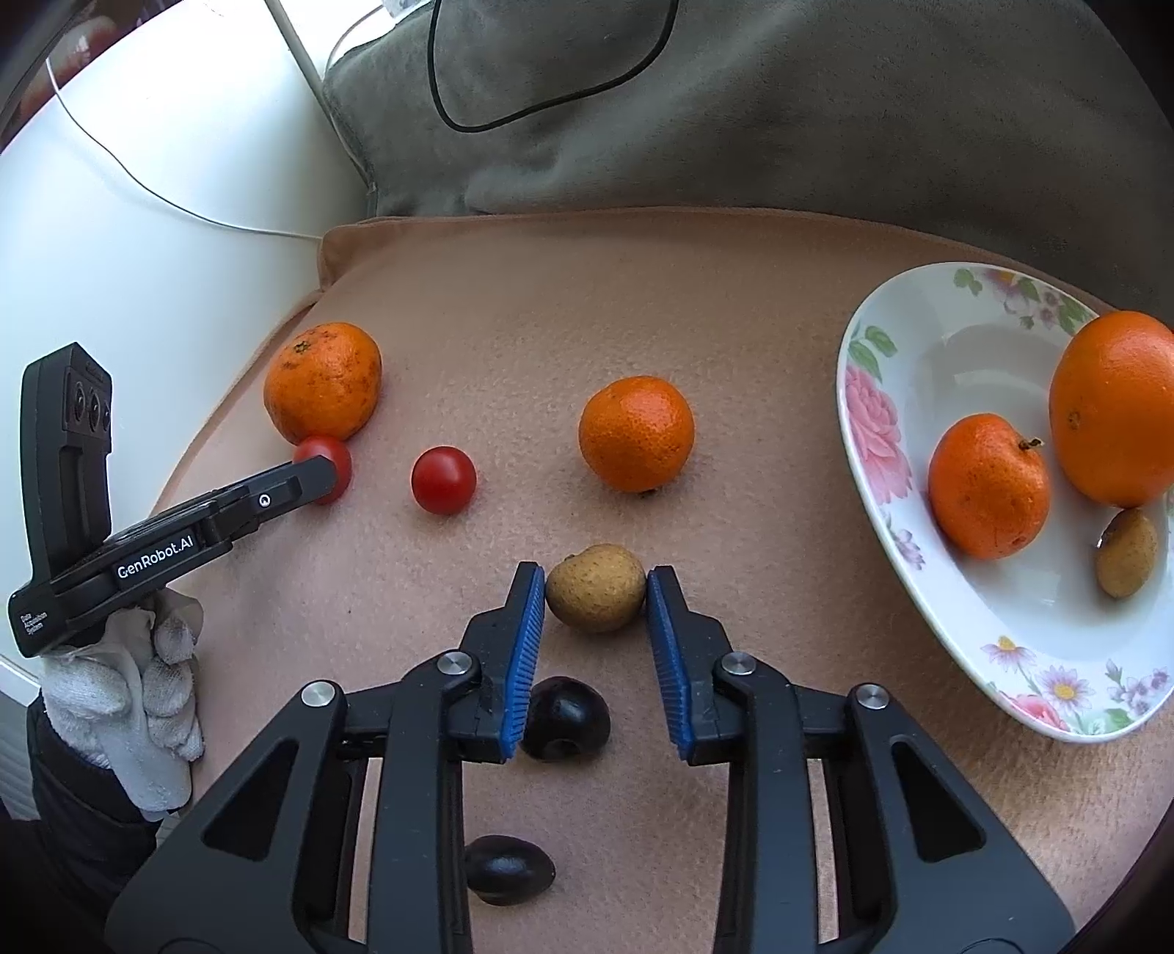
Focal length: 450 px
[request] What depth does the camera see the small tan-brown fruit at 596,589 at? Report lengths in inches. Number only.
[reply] 4.5
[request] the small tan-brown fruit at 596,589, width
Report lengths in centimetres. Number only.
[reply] 2.8
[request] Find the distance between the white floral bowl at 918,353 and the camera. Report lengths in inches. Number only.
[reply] 4.9
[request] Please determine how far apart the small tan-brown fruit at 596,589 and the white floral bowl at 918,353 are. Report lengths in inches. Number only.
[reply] 5.3
